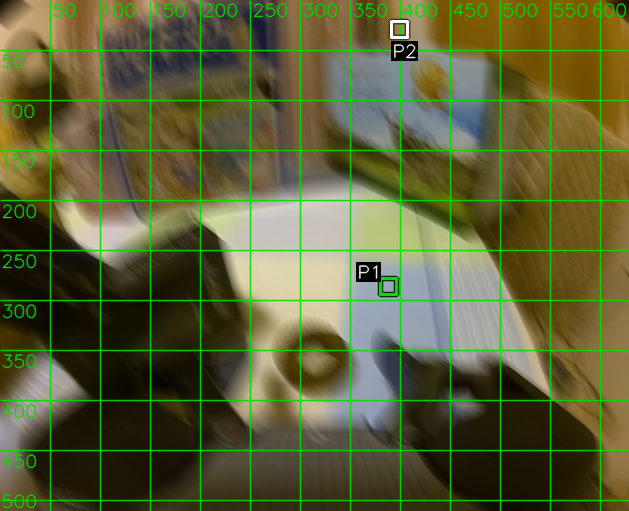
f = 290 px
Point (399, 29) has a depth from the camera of 56.6 centimeters.
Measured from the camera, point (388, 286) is 24.9 centimeters away.
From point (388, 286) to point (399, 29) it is 75.4 centimeters.
